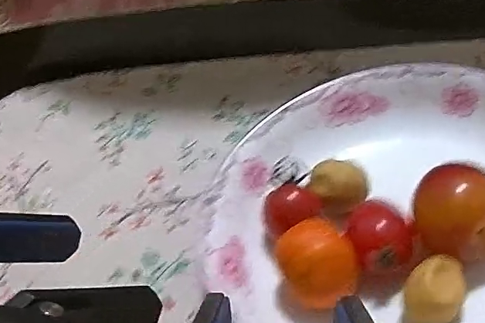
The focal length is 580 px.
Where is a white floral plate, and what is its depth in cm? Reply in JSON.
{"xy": [400, 118], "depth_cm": 29.8}
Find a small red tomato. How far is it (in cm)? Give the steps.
Position in the image: (379, 233)
Edges: (364, 201), (397, 269)
Size in pixels = √((397 − 364)² + (269 − 201)²) = 76 px
True size ≈ 3.1 cm
Depth = focal length × true size / size in pixels = 580 × 3.1 / 76 = 23.7 cm
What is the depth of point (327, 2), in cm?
33.6
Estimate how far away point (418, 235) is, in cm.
23.3
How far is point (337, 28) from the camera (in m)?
0.35
